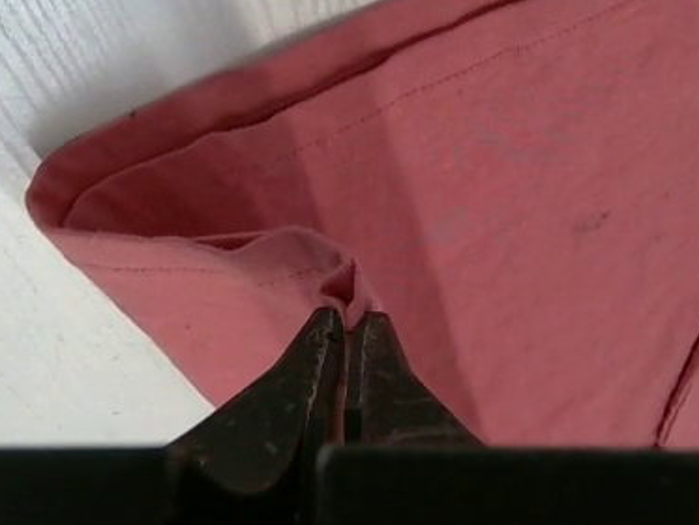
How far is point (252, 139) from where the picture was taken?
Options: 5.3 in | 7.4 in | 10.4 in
7.4 in
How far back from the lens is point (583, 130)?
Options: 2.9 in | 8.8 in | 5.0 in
8.8 in
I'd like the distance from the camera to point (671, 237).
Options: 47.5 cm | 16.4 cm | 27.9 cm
27.9 cm
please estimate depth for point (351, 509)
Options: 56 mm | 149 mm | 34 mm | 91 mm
34 mm
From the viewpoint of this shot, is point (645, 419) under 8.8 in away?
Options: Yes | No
No
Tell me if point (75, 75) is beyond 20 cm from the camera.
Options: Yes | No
No
